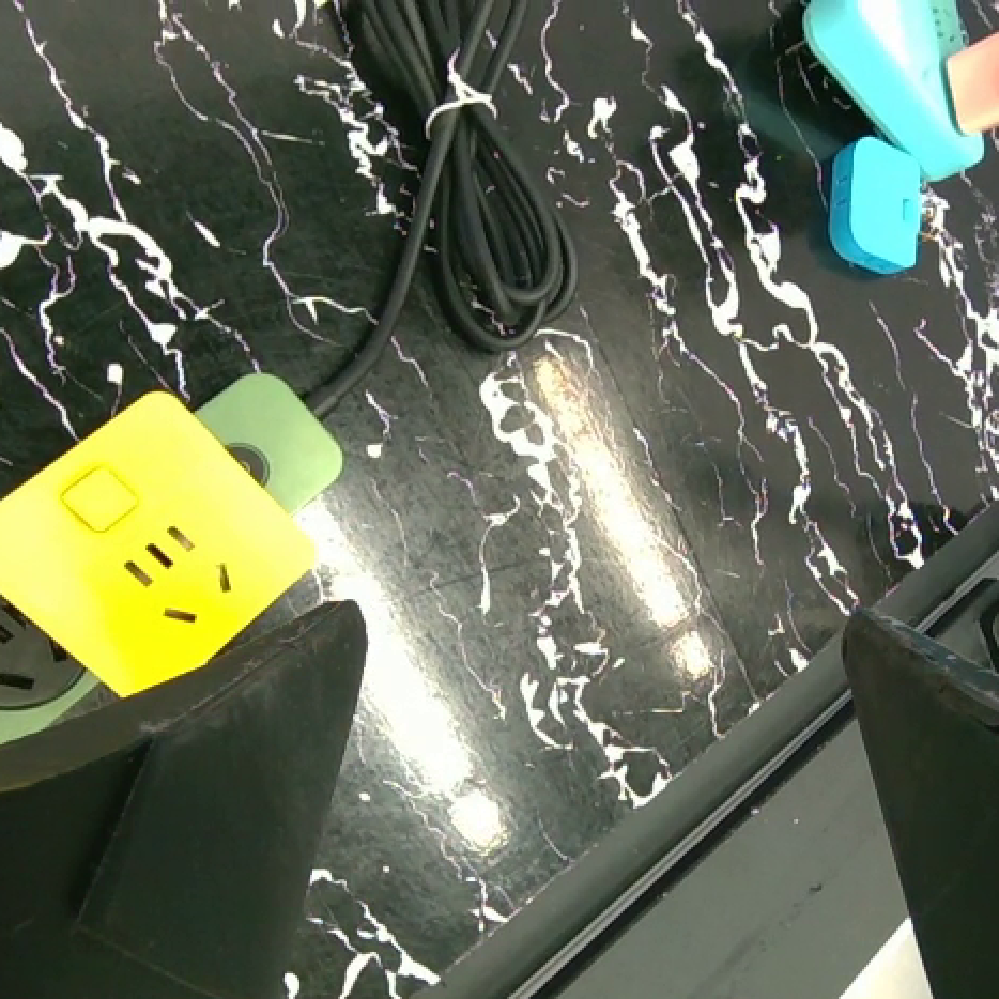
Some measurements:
If a tool sweeps the pale green power strip leftward in the camera image, does the pale green power strip get closer to the peach-coloured plug? Format: JSON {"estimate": "no"}
To help a person at the camera spot the peach-coloured plug, should I tell them it's left or right of the pale green power strip? Format: JSON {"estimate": "right"}
If the two objects were slid sideways until they lined up along the camera's line of sight, which would block the other from view, the peach-coloured plug or the yellow square socket block seen at 140,546? Format: JSON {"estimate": "the yellow square socket block"}
